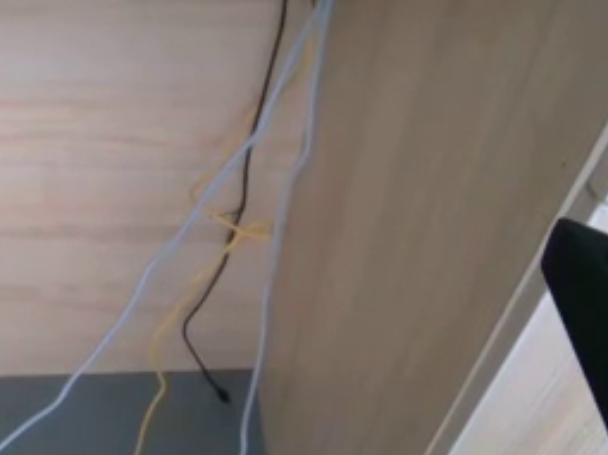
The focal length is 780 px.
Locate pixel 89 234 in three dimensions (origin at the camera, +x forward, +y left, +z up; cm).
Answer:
(100.1, 27.7, -1.1)

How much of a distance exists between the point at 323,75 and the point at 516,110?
370mm

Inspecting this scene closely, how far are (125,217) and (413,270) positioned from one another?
47.6 cm

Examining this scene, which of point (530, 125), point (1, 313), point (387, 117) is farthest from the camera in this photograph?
point (1, 313)

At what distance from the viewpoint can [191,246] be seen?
1043mm

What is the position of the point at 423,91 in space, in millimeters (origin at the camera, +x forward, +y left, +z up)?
(618, -85, 99)

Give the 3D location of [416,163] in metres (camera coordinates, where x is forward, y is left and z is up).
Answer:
(0.633, -0.082, 0.047)

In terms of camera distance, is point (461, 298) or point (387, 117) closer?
point (461, 298)

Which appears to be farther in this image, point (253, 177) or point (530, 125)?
point (253, 177)

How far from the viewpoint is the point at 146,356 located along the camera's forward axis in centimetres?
118.1

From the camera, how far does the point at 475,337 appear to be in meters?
0.541

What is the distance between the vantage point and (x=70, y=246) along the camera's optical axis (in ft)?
3.309

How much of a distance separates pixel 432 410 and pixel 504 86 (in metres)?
0.241

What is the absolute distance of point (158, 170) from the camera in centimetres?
95.0

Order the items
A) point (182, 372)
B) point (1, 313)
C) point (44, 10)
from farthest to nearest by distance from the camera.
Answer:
point (182, 372) > point (1, 313) > point (44, 10)

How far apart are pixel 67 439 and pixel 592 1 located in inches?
36.89

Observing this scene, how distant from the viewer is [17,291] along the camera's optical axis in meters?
1.048

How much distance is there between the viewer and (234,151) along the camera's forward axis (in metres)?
0.949

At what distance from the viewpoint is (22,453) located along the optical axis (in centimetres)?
108.2

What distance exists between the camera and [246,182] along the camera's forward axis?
3.188 ft

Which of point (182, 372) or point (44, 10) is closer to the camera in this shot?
point (44, 10)

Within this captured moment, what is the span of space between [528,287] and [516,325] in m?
0.026

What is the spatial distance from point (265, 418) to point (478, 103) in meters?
0.733
